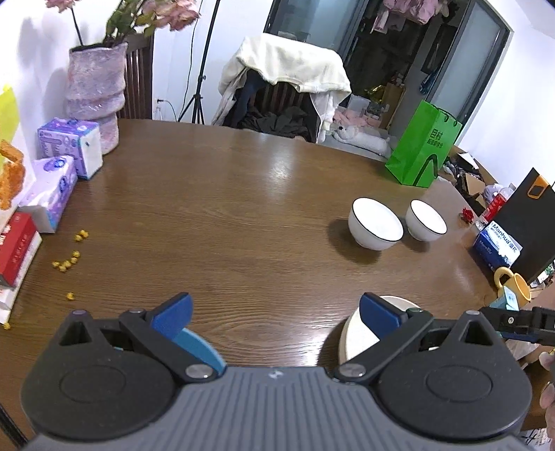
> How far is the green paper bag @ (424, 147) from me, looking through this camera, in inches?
28.2 in
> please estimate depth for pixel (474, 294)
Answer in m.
0.520 m
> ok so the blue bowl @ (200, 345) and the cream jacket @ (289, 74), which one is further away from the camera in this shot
The cream jacket
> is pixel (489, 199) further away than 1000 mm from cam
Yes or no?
Yes
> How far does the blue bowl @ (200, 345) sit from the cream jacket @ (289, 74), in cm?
140.4 cm
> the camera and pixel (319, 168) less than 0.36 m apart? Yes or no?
No
